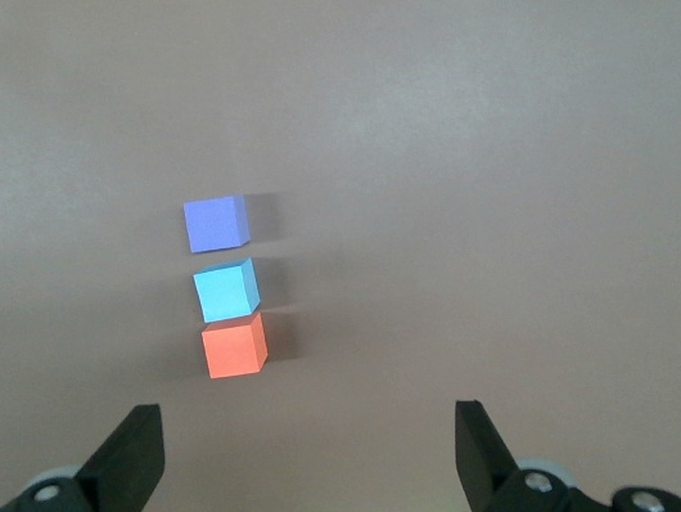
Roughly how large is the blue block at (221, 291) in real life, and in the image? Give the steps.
Real size: about 7.1 cm
Opposite edges: (200, 296), (256, 284)
Size in the image = sqrt((256 - 200)^2 + (296 - 284)^2) = 57 px
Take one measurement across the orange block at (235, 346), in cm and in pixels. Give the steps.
Real size: about 6.7 cm
Opposite edges: (230, 320), (241, 374)
Size in the image = sqrt((241 - 230)^2 + (374 - 320)^2) = 55 px
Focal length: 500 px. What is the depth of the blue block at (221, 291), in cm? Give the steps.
Depth = focal length * real size / size in the image = 500 * 7.1 / 57 = 62.3 cm
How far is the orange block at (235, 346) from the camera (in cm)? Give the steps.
Depth = focal length * real size / size in the image = 500 * 6.7 / 55 = 60.9 cm
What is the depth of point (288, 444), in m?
0.684
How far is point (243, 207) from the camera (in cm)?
63.0
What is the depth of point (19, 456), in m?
0.698
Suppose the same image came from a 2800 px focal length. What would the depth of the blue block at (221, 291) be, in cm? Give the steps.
Depth = focal length * real size / size in the image = 2800 * 7.1 / 57 = 348.8 cm
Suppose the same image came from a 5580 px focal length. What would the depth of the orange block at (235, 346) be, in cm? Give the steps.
Depth = focal length * real size / size in the image = 5580 * 6.7 / 55 = 679.7 cm
